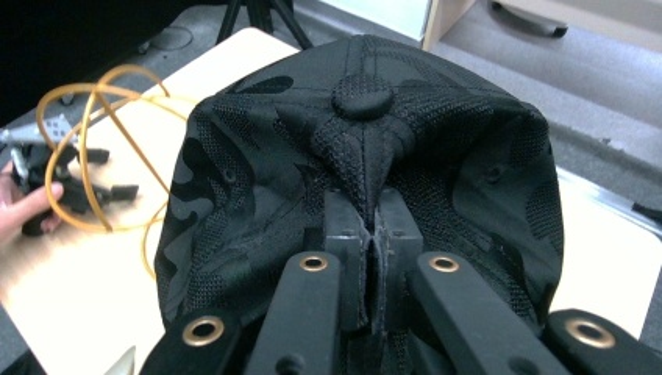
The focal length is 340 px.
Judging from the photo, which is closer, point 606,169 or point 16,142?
point 16,142

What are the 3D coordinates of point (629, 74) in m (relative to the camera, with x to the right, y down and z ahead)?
(1.320, -0.498, 1.486)

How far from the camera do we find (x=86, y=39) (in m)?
1.380

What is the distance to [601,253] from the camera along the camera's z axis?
0.445m

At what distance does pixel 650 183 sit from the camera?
1192 millimetres

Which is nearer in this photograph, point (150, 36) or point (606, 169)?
point (606, 169)

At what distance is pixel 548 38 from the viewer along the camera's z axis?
5.391 feet

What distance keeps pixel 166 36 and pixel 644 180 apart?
2181 mm

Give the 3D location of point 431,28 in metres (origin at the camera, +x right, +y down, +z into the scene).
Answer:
(0.447, -0.698, 1.491)

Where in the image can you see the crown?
(361, 97)

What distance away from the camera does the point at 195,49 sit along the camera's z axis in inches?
66.72

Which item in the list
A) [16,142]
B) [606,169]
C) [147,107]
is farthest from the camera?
[606,169]

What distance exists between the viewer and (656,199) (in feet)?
3.799

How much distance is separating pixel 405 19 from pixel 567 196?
127.1 cm

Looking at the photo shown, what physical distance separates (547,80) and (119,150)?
5.406 ft

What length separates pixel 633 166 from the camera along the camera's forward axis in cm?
123.1

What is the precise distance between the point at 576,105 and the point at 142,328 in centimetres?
167.3

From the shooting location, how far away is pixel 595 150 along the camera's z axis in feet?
4.176
